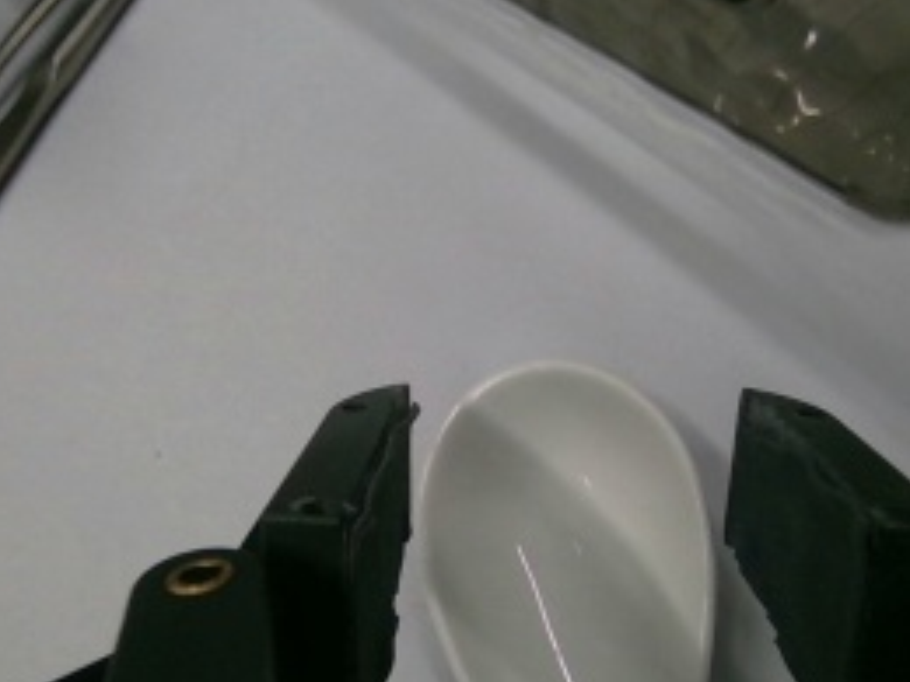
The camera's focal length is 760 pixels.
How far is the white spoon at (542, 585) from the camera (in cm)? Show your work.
Actual size: about 3.4 cm
Endpoints: (432, 585), (712, 585)
Apparent size = 712 - 432 = 280 px
Distance = focal length * actual size / apparent size = 760 * 3.4 / 280 = 9.2 cm
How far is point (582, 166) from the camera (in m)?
0.16
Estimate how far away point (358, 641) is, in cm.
6.9
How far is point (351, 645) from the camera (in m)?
0.07
